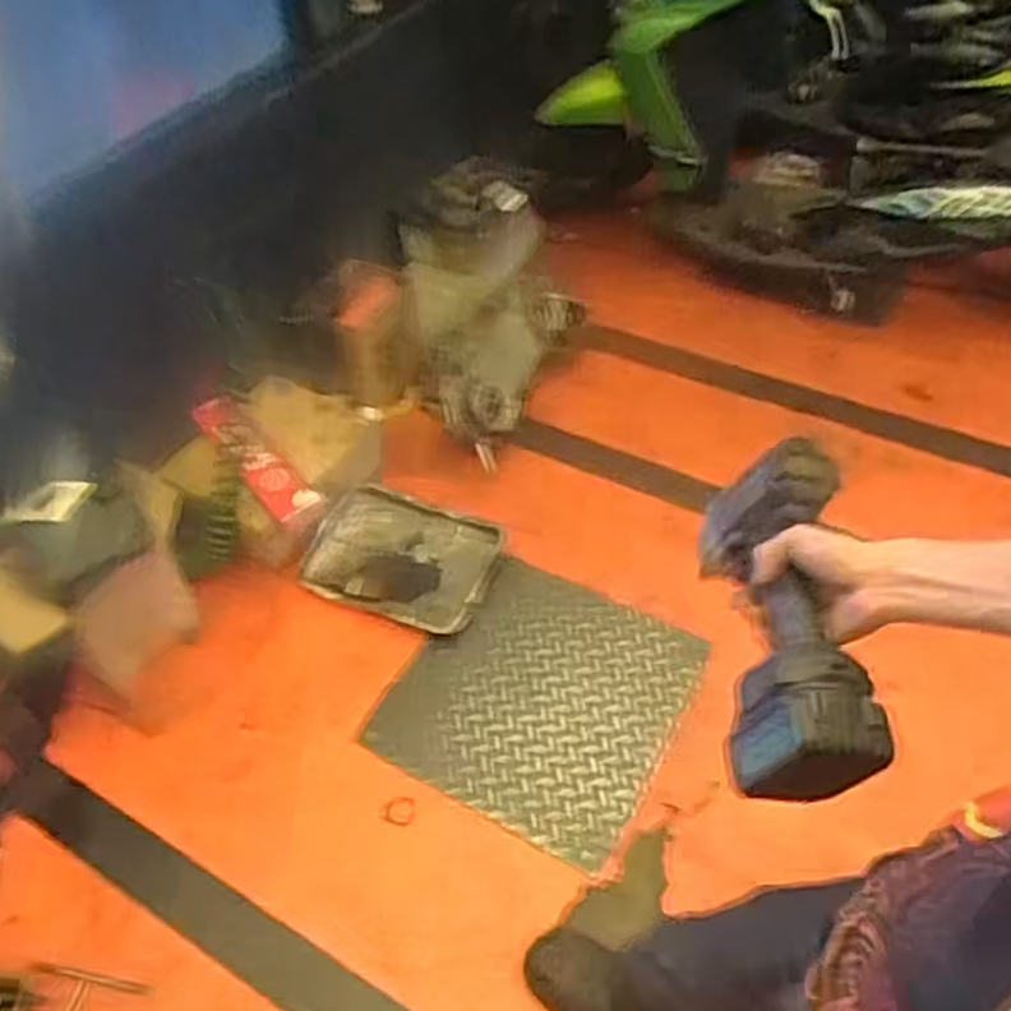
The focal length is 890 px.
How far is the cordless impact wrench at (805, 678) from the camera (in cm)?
70.0
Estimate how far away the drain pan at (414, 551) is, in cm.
187.9
